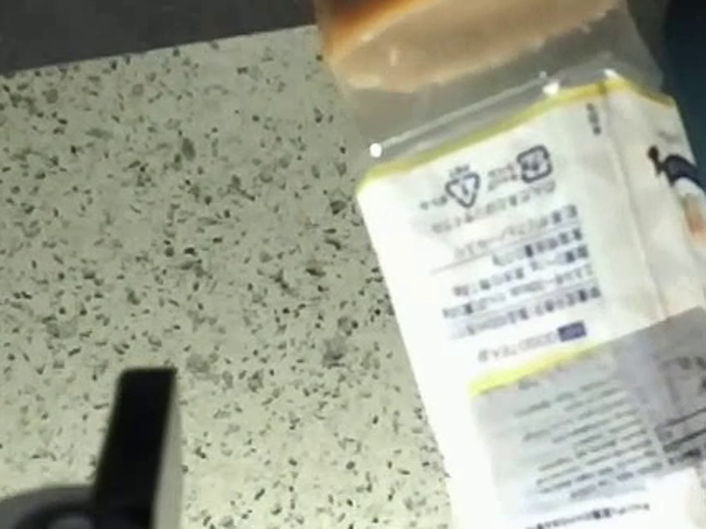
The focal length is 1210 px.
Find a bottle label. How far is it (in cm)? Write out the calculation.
Pixel: (533, 221)
Endpoints: (506, 121), (631, 512)
Size in the image = √((631 - 506)² + (512 - 121)²) = 410 px
True size ≈ 7.4 cm
Distance = focal length · true size / size in the image = 1210 · 7.4 / 410 = 21.8 cm
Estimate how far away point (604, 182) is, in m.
0.218
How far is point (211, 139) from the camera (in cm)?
44.8
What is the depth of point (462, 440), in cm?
23.0
